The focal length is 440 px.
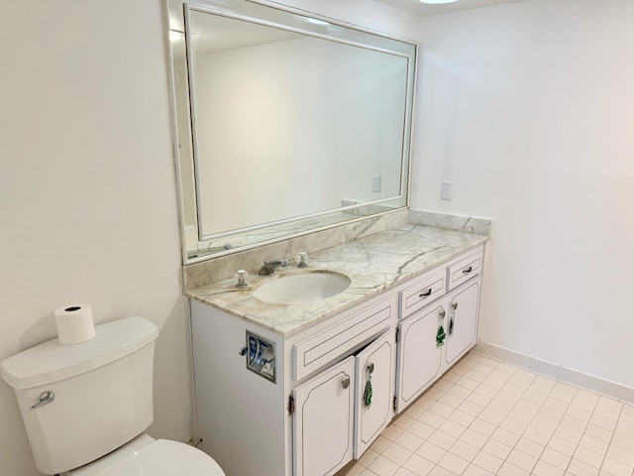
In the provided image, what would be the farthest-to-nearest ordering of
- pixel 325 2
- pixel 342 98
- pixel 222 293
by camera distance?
pixel 342 98
pixel 325 2
pixel 222 293

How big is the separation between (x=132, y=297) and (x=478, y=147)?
2.09 metres

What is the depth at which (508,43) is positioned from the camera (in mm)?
2465

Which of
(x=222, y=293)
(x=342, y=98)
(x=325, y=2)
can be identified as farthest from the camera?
(x=342, y=98)

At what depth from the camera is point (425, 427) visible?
221cm

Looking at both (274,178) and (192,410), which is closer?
(192,410)

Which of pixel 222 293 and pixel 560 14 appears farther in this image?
pixel 560 14

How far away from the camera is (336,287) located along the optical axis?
6.77 feet

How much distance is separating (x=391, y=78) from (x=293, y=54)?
2.52 feet

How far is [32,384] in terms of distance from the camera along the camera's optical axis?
123 cm

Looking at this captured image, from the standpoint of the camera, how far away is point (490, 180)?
265 centimetres

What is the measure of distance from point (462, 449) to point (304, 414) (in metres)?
0.95

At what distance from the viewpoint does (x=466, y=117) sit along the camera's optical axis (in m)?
2.67

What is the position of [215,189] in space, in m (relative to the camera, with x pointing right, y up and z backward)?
(-0.43, 0.20, -1.88)

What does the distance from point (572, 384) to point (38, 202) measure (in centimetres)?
281

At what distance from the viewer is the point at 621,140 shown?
87.7 inches

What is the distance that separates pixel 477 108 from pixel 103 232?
2147 millimetres

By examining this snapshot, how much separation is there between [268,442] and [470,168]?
1956 millimetres

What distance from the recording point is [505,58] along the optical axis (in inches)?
98.0

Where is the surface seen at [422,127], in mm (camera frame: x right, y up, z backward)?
(677, 709, -2852)

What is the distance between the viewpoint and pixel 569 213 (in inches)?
95.7

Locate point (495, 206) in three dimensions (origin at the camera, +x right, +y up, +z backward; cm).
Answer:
(107, 19, -267)

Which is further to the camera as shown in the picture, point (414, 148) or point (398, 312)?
point (414, 148)
